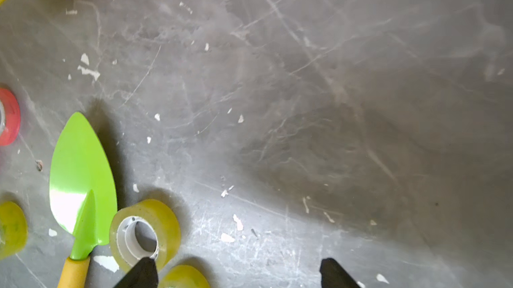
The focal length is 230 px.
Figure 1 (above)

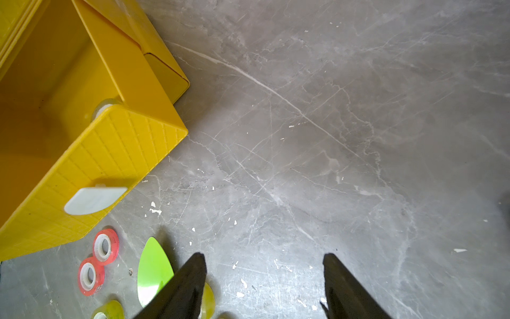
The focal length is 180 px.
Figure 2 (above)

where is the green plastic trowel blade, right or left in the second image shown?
left
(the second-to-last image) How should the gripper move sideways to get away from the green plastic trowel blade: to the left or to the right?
right
